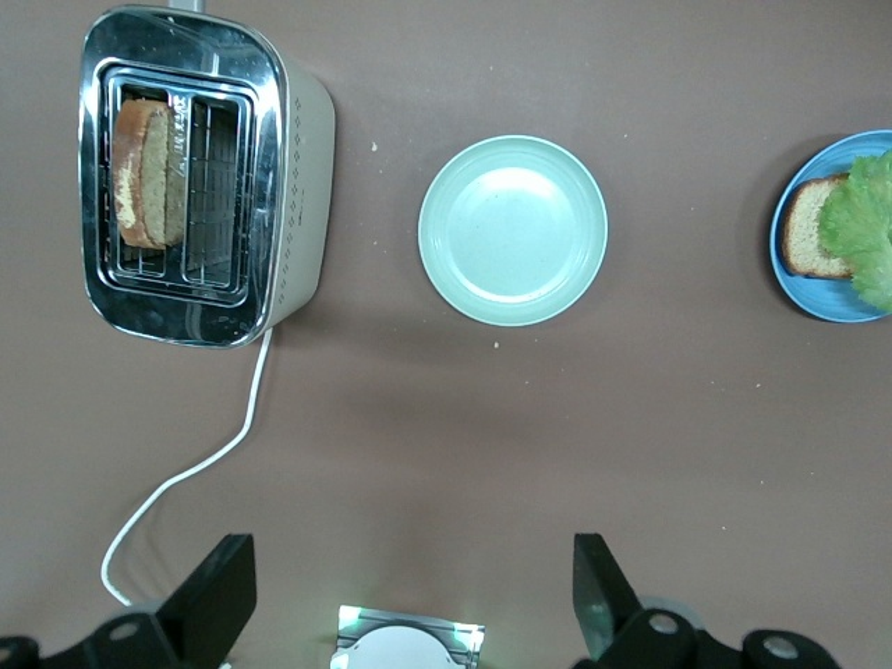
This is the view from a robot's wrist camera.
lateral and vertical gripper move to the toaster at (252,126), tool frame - left: 136 mm; up: 199 mm
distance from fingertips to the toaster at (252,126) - 347 mm
